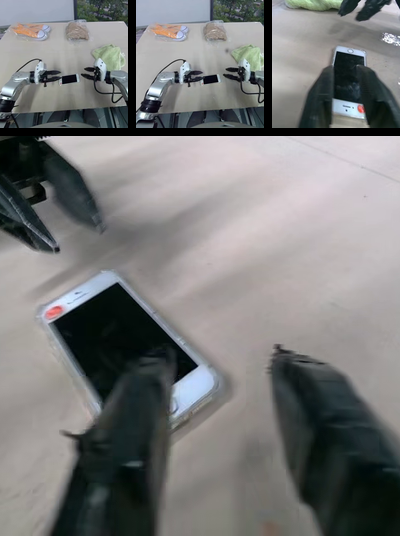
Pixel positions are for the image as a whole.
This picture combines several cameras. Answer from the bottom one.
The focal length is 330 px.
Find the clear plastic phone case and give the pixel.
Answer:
(217,385)

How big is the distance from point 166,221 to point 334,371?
201 millimetres

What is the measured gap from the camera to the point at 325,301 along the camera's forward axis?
18.0cm

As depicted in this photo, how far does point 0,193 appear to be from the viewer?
0.159 metres

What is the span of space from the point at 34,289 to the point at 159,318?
101 millimetres

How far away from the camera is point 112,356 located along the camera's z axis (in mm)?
175

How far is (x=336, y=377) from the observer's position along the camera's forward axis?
76mm

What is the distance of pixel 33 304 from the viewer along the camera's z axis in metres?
0.217

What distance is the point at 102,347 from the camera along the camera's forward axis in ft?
0.592

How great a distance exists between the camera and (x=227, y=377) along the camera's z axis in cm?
16.1

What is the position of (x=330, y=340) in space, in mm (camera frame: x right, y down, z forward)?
(64, 2, 164)

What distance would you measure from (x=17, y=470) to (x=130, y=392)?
0.116 metres

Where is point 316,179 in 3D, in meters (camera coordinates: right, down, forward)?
(0.087, -0.118, 0.248)

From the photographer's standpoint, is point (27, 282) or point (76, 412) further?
point (27, 282)

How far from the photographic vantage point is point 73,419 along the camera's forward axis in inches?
6.36

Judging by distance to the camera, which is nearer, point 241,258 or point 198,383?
point 198,383

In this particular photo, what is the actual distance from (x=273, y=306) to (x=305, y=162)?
0.498 ft

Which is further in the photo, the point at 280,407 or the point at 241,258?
the point at 241,258
